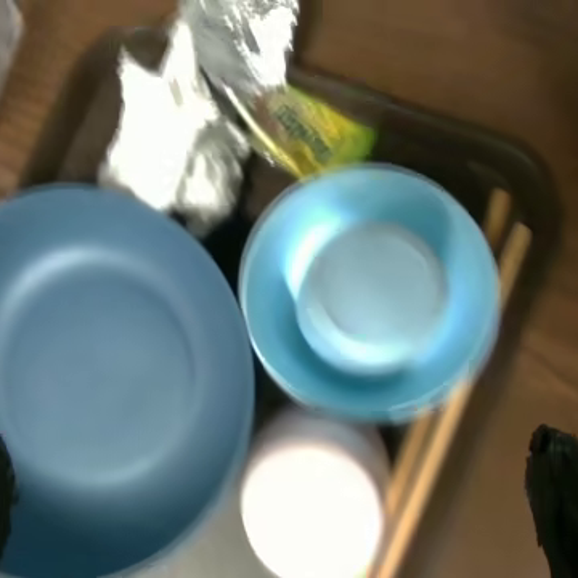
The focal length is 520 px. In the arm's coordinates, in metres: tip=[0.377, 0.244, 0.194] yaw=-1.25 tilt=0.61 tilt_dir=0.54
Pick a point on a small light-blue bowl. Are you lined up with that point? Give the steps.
Small light-blue bowl: at (368, 289)
Spot straight below the gripper: (308, 412)
Error right in the picture ≈ 0.028 m
Error up in the picture ≈ 0.052 m
Picture right, in the arm's axes = (cos(yaw), sin(yaw)) = (cos(-1.25), sin(-1.25)) = (0.315, -0.949)
Picture up, in the arm's axes = (-sin(yaw), cos(yaw)) = (0.949, 0.315)
Move = error right × picture right + error up × picture up = 0.028 × (0.315, -0.949) + 0.052 × (0.949, 0.315) = (0.058, -0.010) m
New position = tip + move = (0.377, 0.244) + (0.058, -0.010) = (0.435, 0.234) m
Length of the move = √(0.058² + (-0.010)²) = 0.059 m
Lined up (within 0.02 m)? 0.059 ≥ 0.02, so no
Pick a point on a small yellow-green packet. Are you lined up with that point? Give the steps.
Small yellow-green packet: at (312, 126)
Spot straight below the gripper: (308, 412)
Error right in the picture ≈ 0.003 m
Error up in the picture ≈ 0.160 m
Picture right, in the arm's axes = (cos(yaw), sin(yaw)) = (cos(-1.25), sin(-1.25)) = (0.315, -0.949)
Picture up, in the arm's axes = (-sin(yaw), cos(yaw)) = (0.949, 0.315)
Move = error right × picture right + error up × picture up = 0.003 × (0.315, -0.949) + 0.160 × (0.949, 0.315) = (0.153, 0.048) m
New position = tip + move = (0.377, 0.244) + (0.153, 0.048) = (0.530, 0.292) m
Length of the move = √(0.153² + 0.048²) = 0.160 m
Lined up (within 0.02 m)? 0.160 ≥ 0.02, so no
